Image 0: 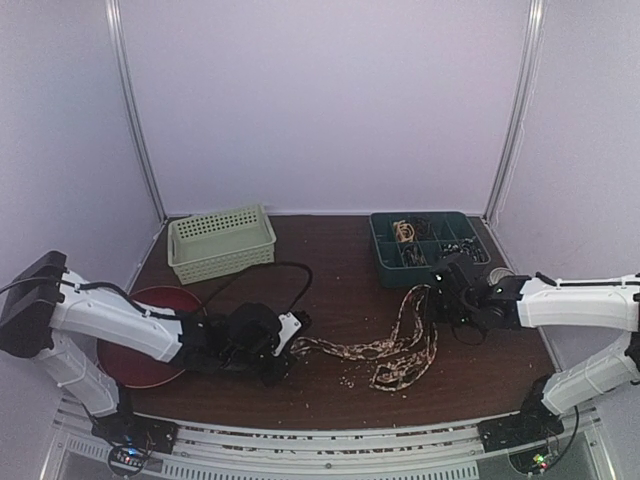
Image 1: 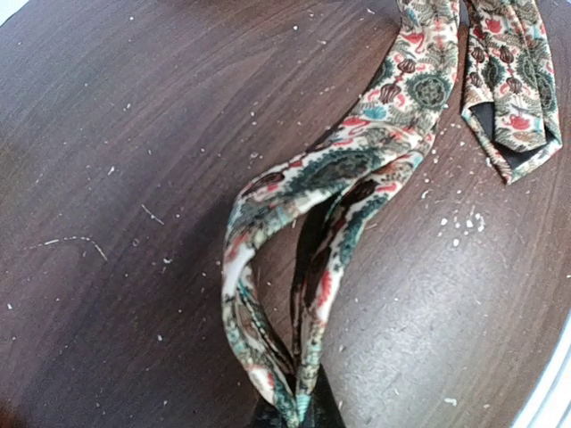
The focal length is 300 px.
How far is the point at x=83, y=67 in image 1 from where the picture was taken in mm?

183 mm

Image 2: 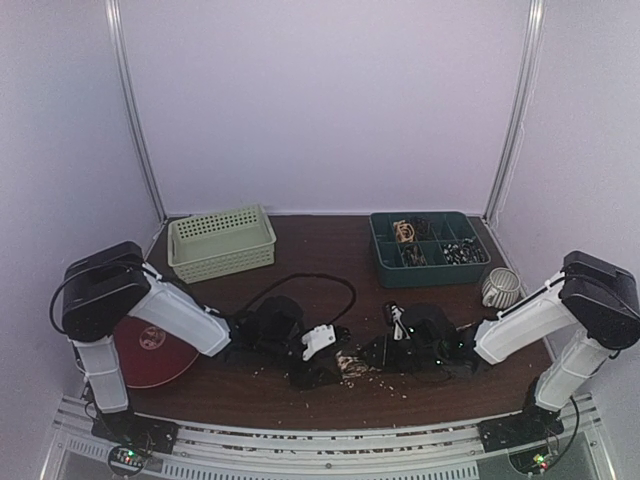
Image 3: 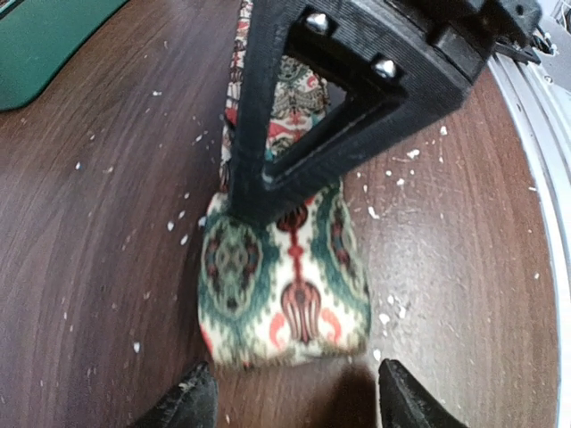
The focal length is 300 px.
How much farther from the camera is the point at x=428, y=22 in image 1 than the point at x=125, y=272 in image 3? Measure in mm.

59 mm

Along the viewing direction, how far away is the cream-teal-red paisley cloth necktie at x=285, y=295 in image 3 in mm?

87 mm

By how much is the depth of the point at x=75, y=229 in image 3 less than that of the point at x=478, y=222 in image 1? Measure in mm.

27 mm

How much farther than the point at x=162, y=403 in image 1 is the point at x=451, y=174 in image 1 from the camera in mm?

33 mm

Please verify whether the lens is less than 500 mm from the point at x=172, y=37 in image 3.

yes

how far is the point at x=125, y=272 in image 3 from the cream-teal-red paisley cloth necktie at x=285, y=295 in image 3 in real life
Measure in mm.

77 mm

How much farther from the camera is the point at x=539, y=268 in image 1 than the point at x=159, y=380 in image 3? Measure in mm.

45 mm

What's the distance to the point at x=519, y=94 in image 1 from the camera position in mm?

160 mm

